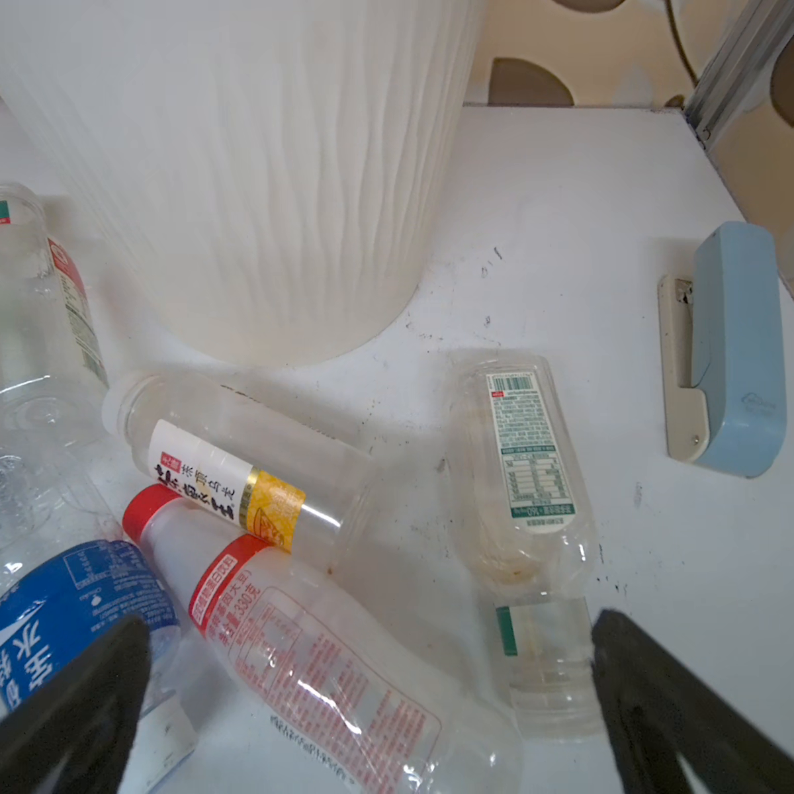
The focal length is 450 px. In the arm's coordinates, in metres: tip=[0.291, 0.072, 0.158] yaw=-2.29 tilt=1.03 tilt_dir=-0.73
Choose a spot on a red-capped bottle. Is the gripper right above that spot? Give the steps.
Red-capped bottle: at (306, 639)
Going straight down, the gripper lands at: (360, 660)
Offset right in the picture ≈ -0.022 m
Offset up in the picture ≈ 0.006 m
Picture right, in the arm's axes = (cos(yaw), sin(yaw)) = (cos(-2.29), sin(-2.29)) = (-0.659, -0.752)
Picture up, in the arm's axes = (-sin(yaw), cos(yaw)) = (0.752, -0.659)
Move = offset right · picture right + offset up · picture up = -0.022 · (-0.659, -0.752) + 0.006 · (0.752, -0.659) = (0.019, 0.013) m
New position = tip + move = (0.291, 0.072) + (0.019, 0.013) = (0.310, 0.085) m
Length of the move = √(0.019² + 0.013²) = 0.023 m
Lined up (within 0.02 m)? 0.023 ≥ 0.02, so no
